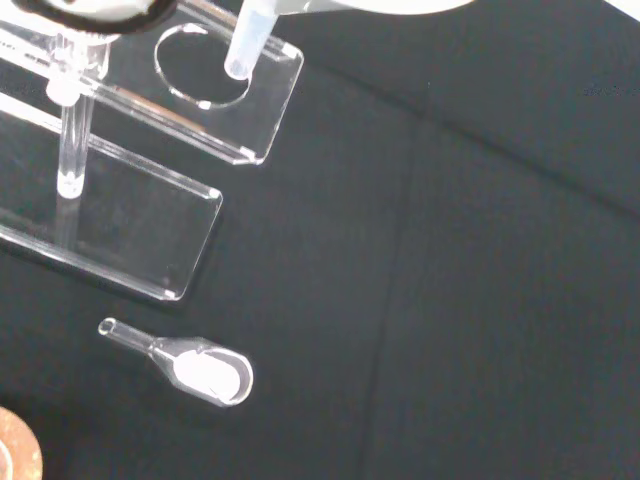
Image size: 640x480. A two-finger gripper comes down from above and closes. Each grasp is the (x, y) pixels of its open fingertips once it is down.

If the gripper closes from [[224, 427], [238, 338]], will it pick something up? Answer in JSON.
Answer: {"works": true}

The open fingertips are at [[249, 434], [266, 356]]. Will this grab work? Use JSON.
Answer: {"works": false, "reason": "slips"}

